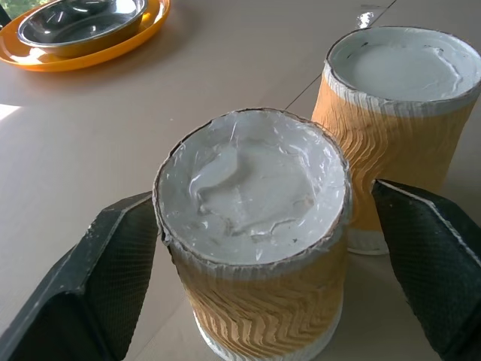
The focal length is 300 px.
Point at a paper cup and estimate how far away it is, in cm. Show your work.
Location: (252, 191)
Opposite edges: (161, 234), (342, 234)
Size in pixels = 342 - 161 = 181 px
True size ≈ 4.7 cm
Distance = focal length · true size / size in pixels = 300 · 4.7 / 181 = 7.8 cm
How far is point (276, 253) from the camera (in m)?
0.07
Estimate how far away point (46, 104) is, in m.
0.28
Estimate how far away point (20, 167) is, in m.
0.22
